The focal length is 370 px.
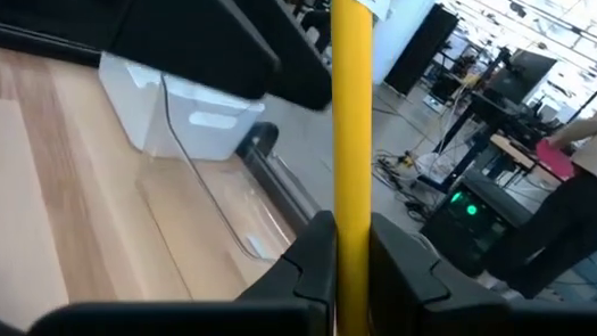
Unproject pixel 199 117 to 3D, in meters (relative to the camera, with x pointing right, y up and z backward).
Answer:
(-0.103, 0.052, -0.390)

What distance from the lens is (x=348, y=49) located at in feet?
0.31

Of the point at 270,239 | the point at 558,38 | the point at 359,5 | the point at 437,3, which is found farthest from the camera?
the point at 437,3

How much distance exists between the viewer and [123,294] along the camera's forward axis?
260mm

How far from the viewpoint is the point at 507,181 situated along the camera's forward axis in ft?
10.02

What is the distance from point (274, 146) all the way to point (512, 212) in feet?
7.98

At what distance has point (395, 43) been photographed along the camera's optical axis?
6048 millimetres

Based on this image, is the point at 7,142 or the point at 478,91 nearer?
the point at 7,142

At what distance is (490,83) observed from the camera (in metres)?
3.23

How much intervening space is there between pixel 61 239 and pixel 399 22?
21.022 feet

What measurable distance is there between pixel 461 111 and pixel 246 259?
3.67 metres

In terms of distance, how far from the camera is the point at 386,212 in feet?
8.87

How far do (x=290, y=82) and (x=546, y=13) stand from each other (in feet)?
18.08

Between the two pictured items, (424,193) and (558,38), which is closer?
(424,193)

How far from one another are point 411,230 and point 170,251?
2570 mm

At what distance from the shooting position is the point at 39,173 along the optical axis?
0.31 m

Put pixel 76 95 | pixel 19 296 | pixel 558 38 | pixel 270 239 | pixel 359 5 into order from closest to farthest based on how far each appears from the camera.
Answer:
pixel 359 5 → pixel 19 296 → pixel 270 239 → pixel 76 95 → pixel 558 38

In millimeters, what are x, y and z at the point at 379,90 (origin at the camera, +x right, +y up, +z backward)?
(1346, 1284, -6086)

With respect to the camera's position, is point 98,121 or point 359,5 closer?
point 359,5

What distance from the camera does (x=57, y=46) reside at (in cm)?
45.4

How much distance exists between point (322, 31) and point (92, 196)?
17.021 ft

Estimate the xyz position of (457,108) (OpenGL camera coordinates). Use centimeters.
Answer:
(158.0, 58.6, -359.2)

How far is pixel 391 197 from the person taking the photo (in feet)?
9.82
